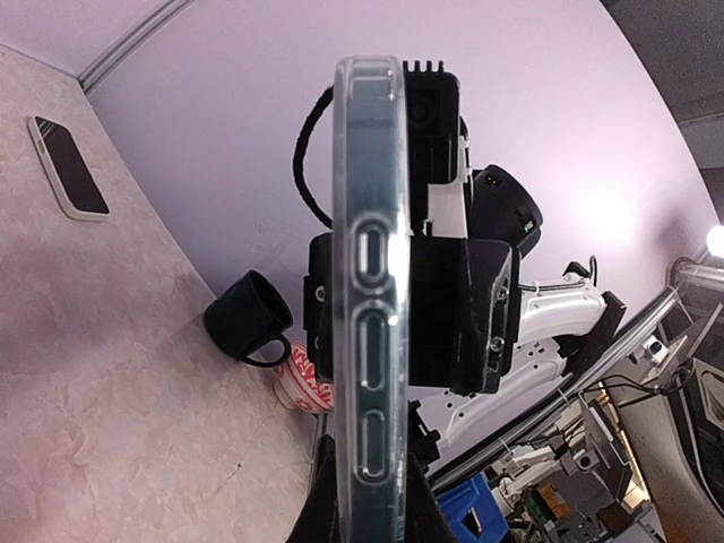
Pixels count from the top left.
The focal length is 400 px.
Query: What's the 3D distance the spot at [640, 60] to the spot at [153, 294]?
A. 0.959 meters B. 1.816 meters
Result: A.
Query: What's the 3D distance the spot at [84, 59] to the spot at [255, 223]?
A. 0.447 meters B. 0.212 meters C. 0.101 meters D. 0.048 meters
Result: A.
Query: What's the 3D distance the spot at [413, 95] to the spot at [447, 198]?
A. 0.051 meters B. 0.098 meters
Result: A.
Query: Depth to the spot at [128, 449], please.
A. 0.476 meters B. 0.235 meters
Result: B.
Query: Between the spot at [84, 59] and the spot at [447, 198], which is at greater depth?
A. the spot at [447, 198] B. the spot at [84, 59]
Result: B.
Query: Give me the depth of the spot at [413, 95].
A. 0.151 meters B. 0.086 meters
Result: A.
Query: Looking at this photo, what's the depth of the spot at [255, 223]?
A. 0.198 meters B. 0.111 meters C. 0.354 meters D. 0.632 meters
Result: D.
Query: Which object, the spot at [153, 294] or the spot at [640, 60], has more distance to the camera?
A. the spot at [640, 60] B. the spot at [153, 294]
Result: A.
